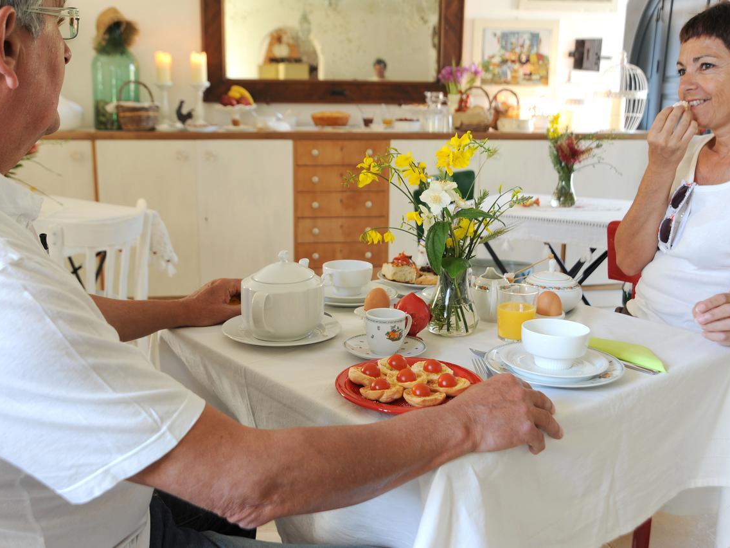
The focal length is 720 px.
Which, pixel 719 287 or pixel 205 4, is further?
pixel 205 4

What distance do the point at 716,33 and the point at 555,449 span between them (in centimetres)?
126

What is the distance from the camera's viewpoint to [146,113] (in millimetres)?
4121

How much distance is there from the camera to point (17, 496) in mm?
772

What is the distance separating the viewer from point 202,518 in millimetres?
1258

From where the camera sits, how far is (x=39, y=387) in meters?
0.66

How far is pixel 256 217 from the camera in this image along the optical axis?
4.30 metres

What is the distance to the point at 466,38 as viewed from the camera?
15.8 feet

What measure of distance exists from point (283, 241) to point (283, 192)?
0.29 metres

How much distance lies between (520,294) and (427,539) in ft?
2.16

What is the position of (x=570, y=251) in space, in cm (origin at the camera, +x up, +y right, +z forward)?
(15, 135, 474)

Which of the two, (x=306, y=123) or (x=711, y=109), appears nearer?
(x=711, y=109)

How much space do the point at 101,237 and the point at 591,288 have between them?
10.6ft

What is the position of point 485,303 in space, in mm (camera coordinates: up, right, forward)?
(-61, 245, 1464)

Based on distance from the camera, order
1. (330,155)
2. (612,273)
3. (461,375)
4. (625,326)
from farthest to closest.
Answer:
(330,155), (612,273), (625,326), (461,375)

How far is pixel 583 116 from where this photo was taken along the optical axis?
16.3ft

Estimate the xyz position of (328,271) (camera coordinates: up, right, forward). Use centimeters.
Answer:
(1, -8, 160)

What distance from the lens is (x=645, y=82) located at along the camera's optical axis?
4.83 meters

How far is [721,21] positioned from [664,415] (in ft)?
3.55

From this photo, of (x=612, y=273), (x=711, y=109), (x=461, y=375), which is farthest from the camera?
(x=612, y=273)

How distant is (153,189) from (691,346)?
345 centimetres

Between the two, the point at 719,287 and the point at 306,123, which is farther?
the point at 306,123

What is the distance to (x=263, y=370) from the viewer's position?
115 centimetres
